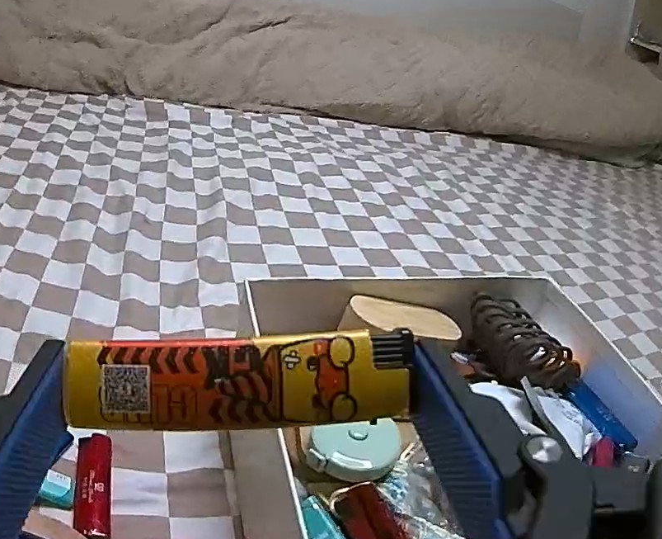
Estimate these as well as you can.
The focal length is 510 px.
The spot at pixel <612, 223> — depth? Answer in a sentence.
The distance between the lens and the spot at pixel <612, 223> is 34.7 in.

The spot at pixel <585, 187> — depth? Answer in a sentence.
The distance between the lens and the spot at pixel <585, 187> is 40.3 in.

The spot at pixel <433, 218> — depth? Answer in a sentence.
The distance between the lens and the spot at pixel <433, 218> is 28.5 in.

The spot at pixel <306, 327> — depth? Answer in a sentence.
The distance between the lens and the spot at pixel <306, 327> is 13.7 in.

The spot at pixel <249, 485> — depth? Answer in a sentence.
The distance between the lens and the spot at pixel <249, 485> is 10.7 in.

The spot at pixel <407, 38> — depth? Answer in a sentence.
The distance between the lens and the spot at pixel <407, 38> is 42.7 in.

